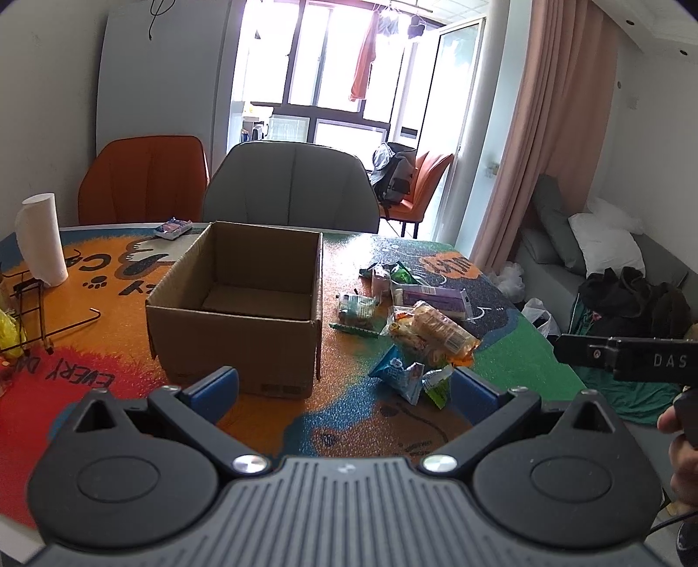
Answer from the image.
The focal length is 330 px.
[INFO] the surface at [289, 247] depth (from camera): 44.2 centimeters
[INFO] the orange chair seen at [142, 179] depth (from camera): 84.3 centimeters
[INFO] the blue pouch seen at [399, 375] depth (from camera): 33.7 centimeters
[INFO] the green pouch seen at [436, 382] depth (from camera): 33.9 centimeters
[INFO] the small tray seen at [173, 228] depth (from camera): 57.7 centimeters
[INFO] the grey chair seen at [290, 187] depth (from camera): 86.6 centimeters
